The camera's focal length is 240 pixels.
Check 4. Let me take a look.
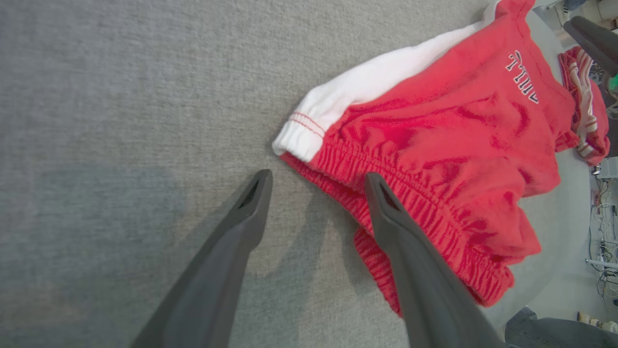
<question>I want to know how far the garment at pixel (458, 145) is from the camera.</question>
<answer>14.2 centimetres</answer>
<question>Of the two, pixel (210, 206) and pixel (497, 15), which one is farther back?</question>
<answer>pixel (497, 15)</answer>
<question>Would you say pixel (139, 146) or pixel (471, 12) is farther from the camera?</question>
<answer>pixel (471, 12)</answer>
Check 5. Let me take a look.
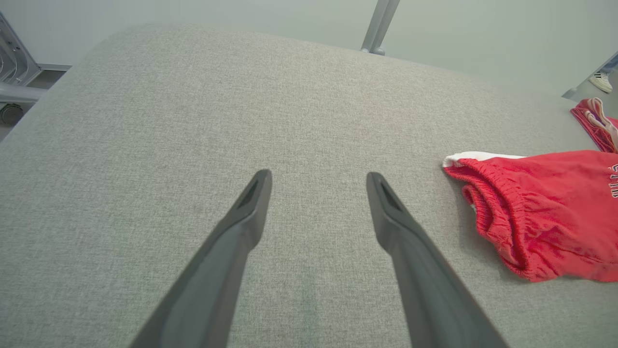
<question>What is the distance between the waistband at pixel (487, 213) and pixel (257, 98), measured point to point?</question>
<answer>26.1 centimetres</answer>
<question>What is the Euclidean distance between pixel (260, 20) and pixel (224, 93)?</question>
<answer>43.8 centimetres</answer>
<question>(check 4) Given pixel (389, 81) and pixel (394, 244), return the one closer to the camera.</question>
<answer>pixel (394, 244)</answer>
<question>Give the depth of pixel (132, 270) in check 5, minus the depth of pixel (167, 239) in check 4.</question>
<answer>7.2 centimetres</answer>
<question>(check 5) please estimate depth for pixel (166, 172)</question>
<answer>20.0 centimetres</answer>
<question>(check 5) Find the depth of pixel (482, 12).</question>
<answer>63.4 centimetres</answer>
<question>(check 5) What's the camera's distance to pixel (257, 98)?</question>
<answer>26.9 centimetres</answer>
